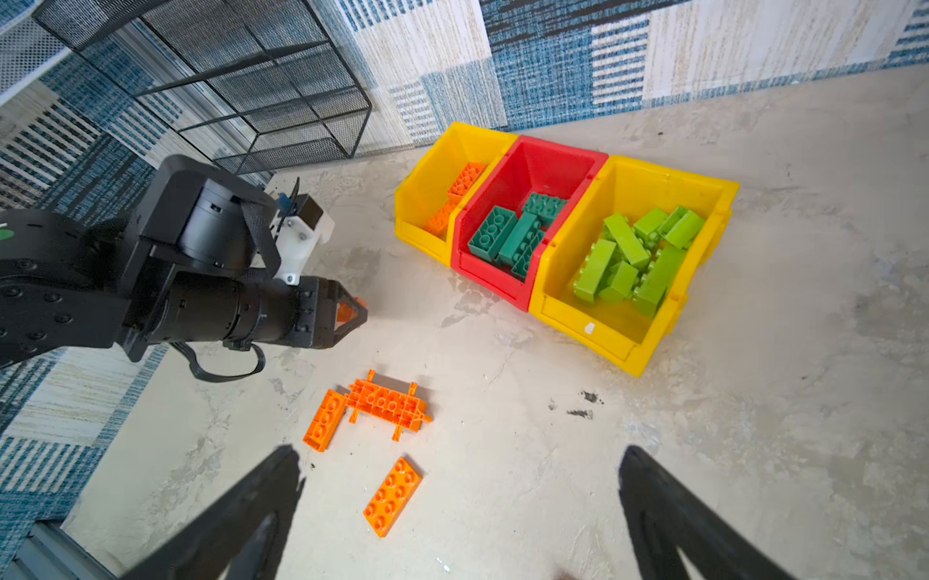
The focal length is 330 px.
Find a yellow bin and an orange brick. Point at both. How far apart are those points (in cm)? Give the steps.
Yellow bin: at (634, 186), depth ≈ 35.4 cm
Orange brick: at (388, 502), depth ≈ 33.7 cm
Difference across the image ≈ 40.6 cm
Depth difference = 35.4 - 33.7 = 1.7 cm
Distance = √(difference across the image² + depth difference²) = √(40.6² + 1.7²) = 40.6 cm
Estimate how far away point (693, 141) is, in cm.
42.0
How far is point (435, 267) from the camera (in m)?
0.476
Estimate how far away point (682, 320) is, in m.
0.327
